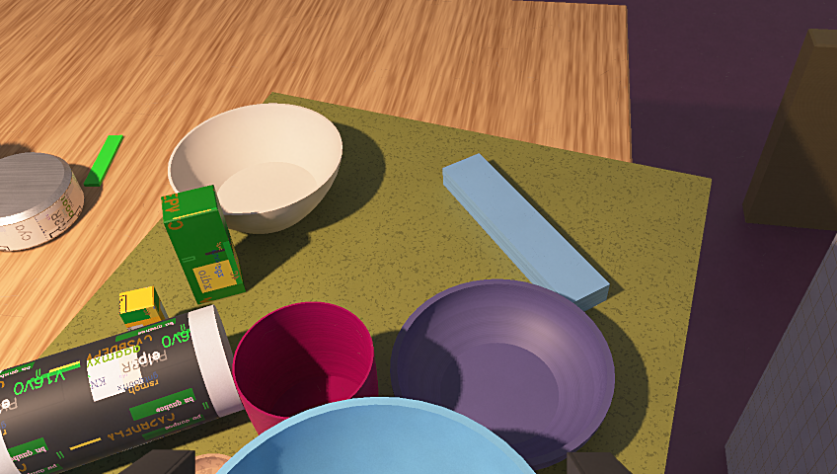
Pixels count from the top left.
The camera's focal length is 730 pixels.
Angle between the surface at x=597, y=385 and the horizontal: 59 degrees
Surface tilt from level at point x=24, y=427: 41 degrees
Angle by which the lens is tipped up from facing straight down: 44 degrees
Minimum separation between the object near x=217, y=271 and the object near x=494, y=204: 173 mm
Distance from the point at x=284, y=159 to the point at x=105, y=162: 159 mm
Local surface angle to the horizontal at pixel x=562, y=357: 33 degrees
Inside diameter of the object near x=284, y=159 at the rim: 128 mm
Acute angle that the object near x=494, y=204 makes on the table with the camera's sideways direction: 61 degrees
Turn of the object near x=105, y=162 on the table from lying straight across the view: 89 degrees
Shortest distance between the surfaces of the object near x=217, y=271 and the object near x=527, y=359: 129 mm
